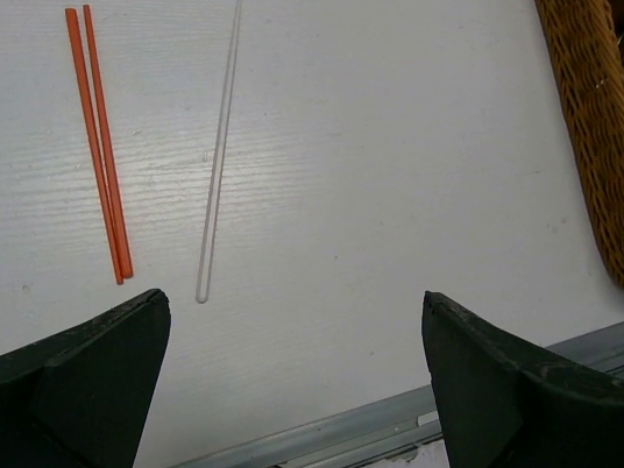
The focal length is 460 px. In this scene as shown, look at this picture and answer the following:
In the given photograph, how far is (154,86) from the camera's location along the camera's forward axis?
32.4 cm

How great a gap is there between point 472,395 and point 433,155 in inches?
12.31

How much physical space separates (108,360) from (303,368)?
24.1 centimetres

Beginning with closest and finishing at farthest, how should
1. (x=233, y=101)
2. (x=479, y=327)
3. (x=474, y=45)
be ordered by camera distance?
(x=479, y=327) → (x=233, y=101) → (x=474, y=45)

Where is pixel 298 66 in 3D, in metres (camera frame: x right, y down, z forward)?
(-0.010, -0.130, 0.361)

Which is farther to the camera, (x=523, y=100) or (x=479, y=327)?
(x=523, y=100)

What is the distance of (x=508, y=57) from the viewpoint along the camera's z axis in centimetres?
43.1

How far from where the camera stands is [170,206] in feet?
1.04

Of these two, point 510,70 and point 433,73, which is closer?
point 433,73

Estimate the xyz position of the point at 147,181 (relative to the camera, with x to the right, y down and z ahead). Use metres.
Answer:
(-0.113, -0.036, 0.314)

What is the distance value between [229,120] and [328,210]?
0.10 m

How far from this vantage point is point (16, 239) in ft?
0.93

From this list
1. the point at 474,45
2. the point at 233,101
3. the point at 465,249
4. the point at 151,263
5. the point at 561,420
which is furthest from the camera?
the point at 474,45

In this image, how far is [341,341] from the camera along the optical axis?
1.125 feet

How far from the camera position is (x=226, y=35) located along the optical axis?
346 mm

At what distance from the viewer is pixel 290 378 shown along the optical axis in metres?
0.33

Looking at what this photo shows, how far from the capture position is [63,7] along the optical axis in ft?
1.02

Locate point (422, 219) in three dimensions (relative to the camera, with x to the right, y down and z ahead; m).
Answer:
(0.091, -0.012, 0.379)

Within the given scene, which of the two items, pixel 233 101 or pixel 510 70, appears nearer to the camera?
pixel 233 101

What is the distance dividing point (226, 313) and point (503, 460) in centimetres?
25.3

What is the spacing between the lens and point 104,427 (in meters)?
0.10

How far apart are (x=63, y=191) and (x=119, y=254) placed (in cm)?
5.4

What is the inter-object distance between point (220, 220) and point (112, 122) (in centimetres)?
9.8
